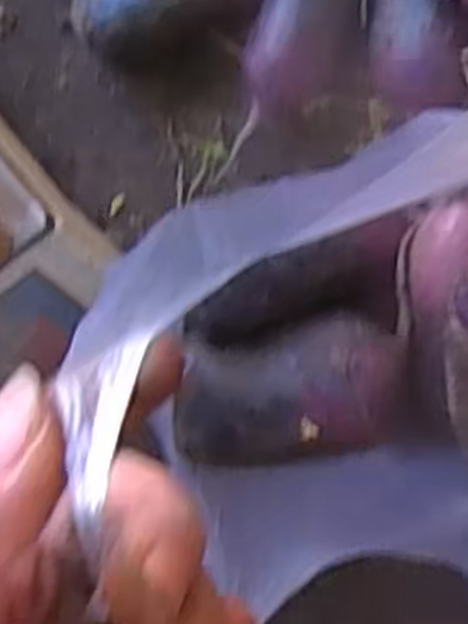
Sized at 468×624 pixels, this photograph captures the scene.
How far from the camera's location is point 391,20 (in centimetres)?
54.2

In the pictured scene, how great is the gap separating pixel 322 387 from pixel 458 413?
6.5cm

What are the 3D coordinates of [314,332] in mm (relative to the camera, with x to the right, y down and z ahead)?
(40, 9, 492)

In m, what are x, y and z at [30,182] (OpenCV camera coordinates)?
(-0.107, -0.070, 0.531)

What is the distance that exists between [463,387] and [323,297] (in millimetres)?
87

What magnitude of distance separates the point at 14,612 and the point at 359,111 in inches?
17.36

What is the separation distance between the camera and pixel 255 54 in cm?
55.3

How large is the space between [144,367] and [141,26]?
1.158 ft

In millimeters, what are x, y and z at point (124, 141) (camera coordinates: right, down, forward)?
(-67, -106, 611)

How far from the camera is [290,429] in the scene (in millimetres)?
484

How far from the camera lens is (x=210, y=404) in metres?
0.492

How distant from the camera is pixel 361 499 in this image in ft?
1.472

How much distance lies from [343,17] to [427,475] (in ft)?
0.849

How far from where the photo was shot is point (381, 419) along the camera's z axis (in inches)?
19.44

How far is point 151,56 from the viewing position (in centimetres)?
57.0

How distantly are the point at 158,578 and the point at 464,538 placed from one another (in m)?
0.215

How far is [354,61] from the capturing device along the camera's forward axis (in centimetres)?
56.9

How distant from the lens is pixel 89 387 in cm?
23.4
